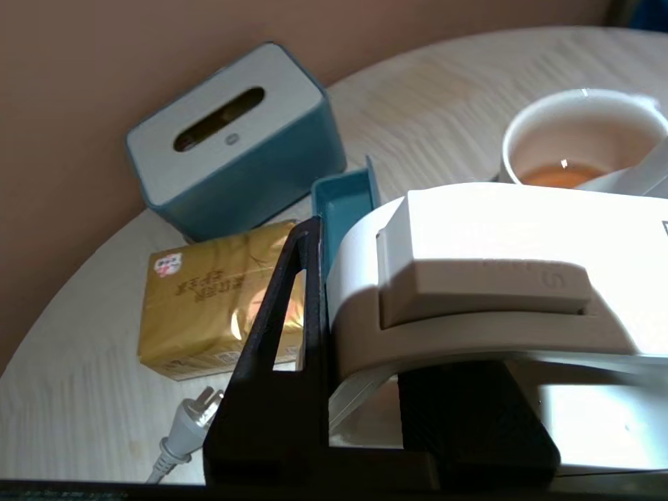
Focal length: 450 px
Question: Depth to the blue box at pixel (234, 163), please. Answer in meters. Format: JSON
Answer: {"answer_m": 0.340}

Question: What's the straight distance from the spot at pixel (188, 105) over to the blue box at pixel (234, 163)? Answer in meters. Format: JSON
Answer: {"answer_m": 0.092}

Question: Between the spot at pixel (90, 375) and the spot at pixel (177, 79), how far is it? Answer in meters. Format: JSON
Answer: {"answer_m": 0.294}

